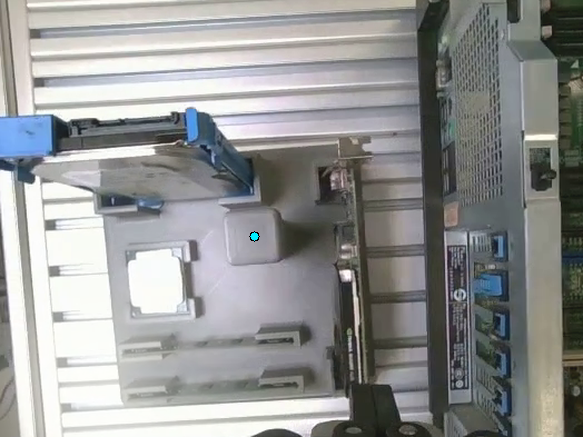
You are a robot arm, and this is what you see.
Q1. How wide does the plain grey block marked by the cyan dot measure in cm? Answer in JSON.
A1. {"estimate_cm": 3.0}

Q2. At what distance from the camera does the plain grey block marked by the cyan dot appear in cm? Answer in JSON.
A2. {"estimate_cm": 22.6}

